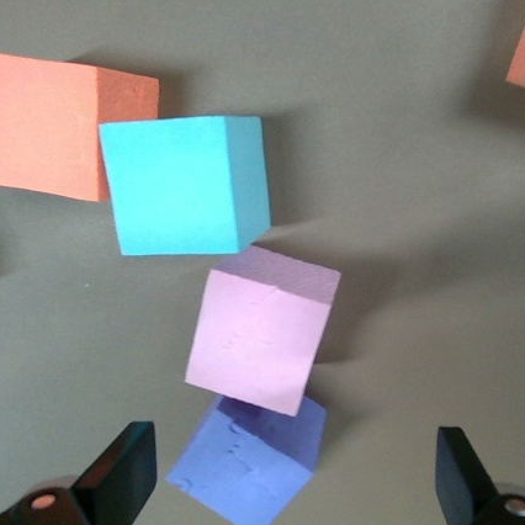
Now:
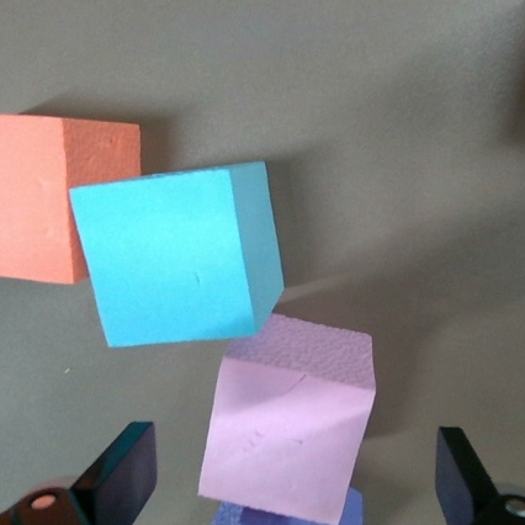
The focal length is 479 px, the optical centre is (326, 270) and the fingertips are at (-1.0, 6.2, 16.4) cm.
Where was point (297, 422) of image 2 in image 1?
[267, 327]
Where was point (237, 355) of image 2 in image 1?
[222, 269]
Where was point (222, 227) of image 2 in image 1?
[216, 162]
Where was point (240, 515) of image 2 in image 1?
[218, 404]
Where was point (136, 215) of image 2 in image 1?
[149, 148]
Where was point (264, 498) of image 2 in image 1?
[237, 388]
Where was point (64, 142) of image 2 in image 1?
[97, 86]
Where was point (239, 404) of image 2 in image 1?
[221, 309]
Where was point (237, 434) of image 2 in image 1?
[218, 333]
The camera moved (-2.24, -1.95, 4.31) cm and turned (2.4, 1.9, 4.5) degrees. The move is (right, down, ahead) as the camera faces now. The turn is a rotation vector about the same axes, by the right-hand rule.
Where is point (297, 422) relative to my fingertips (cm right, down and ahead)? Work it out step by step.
In image 1: (267, 327)
Lens distortion: small
Without the rotation = (267, 327) rotated by (-2.4, -1.9, -4.5) degrees = (256, 353)
Disparity in y = 353 - 422 = -69 px
Pixels from centre = 353 - 270 = 83 px
Depth = (focal length · move down - pixels from centre · move ahead) / disparity = (479 · (-1.95) - 83 · 4.31) / (-69) = (-934.05 - 357.73) / (-69) = -1291.78 / (-69) = 18.7 cm
Right of the camera = (x - centre x) · depth / focal length = (297 - 326) · 18.7 / 479 = -1.1 cm
Down from the camera = (y - centre y) · depth / focal length = (422 - 270) · 18.7 / 479 = 5.9 cm
From the fingertips = (right, down, depth) - fingertips = (-1.1, 5.9, 18.7) - (-1.0, 6.2, 16.4) = (-0.1, -0.3, 2.3) cm
Between the fingers? no
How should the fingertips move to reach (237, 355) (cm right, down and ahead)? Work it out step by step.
In image 1: (222, 269)
Lens distortion: small
Without the rotation = (222, 269) rotated by (-2.4, -1.9, -4.5) degrees = (206, 298)
Disparity in y = 298 - 355 = -57 px
Pixels from centre = 298 - 270 = 28 px
Depth = (focal length · move down - pixels from centre · move ahead) / disparity = (479 · (-1.95) - 28 · 4.31) / (-57) = (-934.05 - 120.68) / (-57) = -1054.73 / (-57) = 18.5 cm
Right of the camera = (x - centre x) · depth / focal length = (237 - 326) · 18.5 / 479 = -3.4 cm
Down from the camera = (y - centre y) · depth / focal length = (355 - 270) · 18.5 / 479 = 3.3 cm
From the fingertips = (right, down, depth) - fingertips = (-3.4, 3.3, 18.5) - (-1.0, 6.2, 16.4) = (-2.4, -2.9, 2.1) cm
Between the fingers? no
